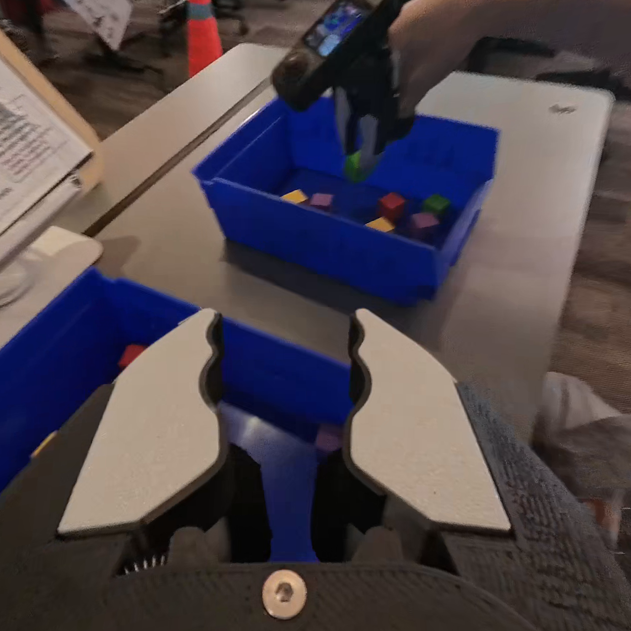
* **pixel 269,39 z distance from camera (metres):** 2.80
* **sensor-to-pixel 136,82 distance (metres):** 2.48
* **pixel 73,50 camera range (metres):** 2.86
